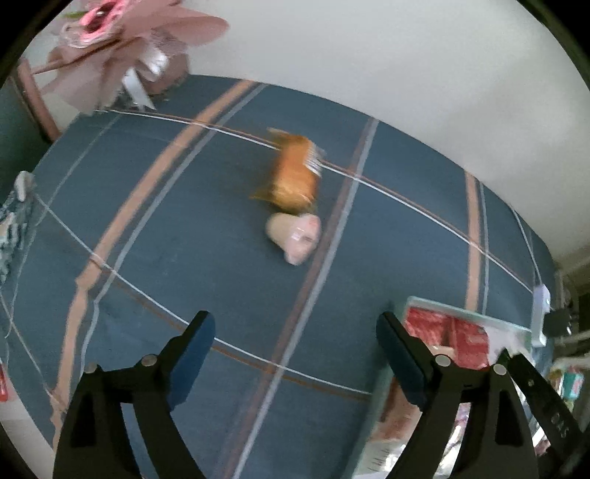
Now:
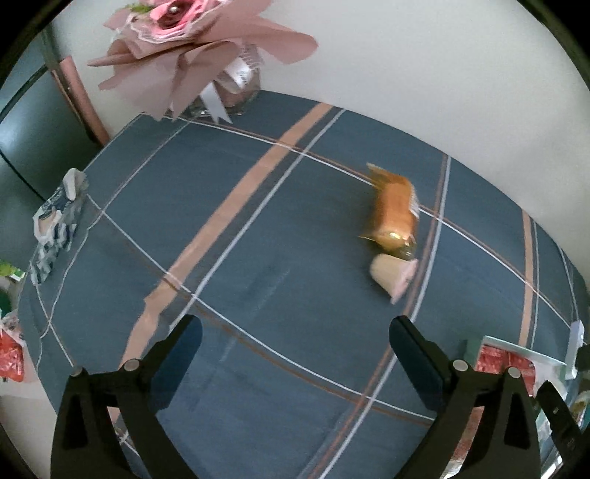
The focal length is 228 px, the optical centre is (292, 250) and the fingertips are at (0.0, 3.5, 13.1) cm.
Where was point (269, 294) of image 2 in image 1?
[171, 262]
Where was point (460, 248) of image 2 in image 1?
[382, 207]
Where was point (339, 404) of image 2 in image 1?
[246, 372]
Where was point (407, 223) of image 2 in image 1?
[303, 180]
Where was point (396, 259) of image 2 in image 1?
[291, 216]
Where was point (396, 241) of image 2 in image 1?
[289, 197]
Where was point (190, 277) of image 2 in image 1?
[111, 255]
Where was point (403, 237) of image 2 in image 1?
[296, 193]
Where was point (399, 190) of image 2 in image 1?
[297, 149]
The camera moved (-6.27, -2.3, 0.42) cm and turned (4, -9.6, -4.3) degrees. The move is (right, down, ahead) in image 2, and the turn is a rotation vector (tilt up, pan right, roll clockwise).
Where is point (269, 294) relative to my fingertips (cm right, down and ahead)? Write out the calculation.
Match in image 1: (171, 262)
Lens distortion: too large to triangulate
Depth ≈ 21.7 cm
Right of the camera = (x − centre x) × depth / focal length = (269 − 292) × 21.7 / 228 = -2.2 cm
Down from the camera = (y − centre y) × depth / focal length = (294 − 250) × 21.7 / 228 = 4.2 cm
From the fingertips = (right, down, depth) − fingertips = (-2.2, 4.2, 21.7) − (0.0, 3.5, 13.1) = (-2.2, 0.7, 8.6) cm
Would closing now pinch that exact spot? no
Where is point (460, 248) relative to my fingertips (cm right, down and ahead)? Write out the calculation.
Match in image 1: (382, 207)
Lens distortion: too large to triangulate
Depth ≈ 23.4 cm
Right of the camera ≈ 21.4 cm
Down from the camera ≈ -0.3 cm
From the fingertips = (right, down, depth) − fingertips = (21.4, -0.3, 23.4) − (0.0, 3.5, 13.1) = (21.4, -3.8, 10.3) cm
Would closing now pinch that exact spot? no
